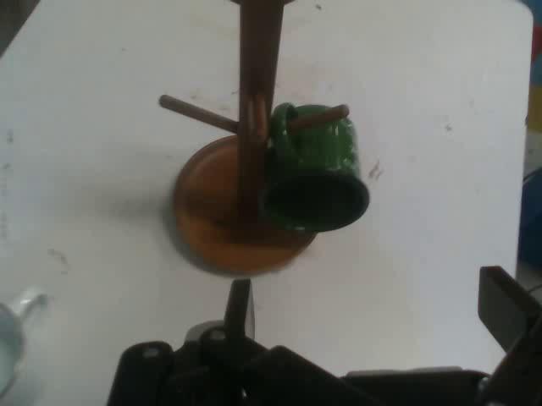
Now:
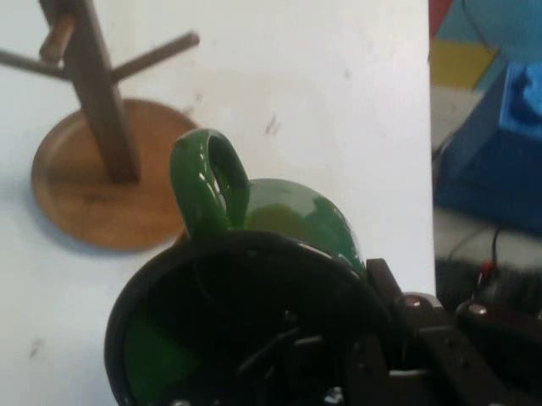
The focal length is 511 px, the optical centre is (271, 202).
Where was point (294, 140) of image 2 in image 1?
[395, 187]
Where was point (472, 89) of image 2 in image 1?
out of view
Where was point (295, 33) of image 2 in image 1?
[402, 86]
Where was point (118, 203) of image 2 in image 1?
[241, 230]
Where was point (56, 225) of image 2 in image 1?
[189, 244]
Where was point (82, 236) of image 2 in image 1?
[209, 256]
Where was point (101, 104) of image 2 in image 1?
[253, 154]
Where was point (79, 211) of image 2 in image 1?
[208, 234]
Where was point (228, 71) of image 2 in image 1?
hidden
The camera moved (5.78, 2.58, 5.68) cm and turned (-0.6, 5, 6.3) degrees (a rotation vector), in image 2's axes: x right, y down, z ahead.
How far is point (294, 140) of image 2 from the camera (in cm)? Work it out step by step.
Match in image 1: (395, 187)
Lens distortion: small
Without the rotation = (395, 187) rotated by (0.6, -5, -6.3) degrees = (346, 171)
Disparity in x = 346 - 294 = 52 px
Pixels from centre = 346 - 271 = 75 px
Depth = (focal length * move right - pixels from centre * move ahead) / disparity = (511 * 5.78 - 75 * 5.68) / 52 = (2953.58 - 426) / 52 = 2527.58 / 52 = 48.6 cm
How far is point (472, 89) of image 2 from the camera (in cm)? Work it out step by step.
Match in image 1: out of view, so can't triangulate
Estimated depth ≈ 129.4 cm
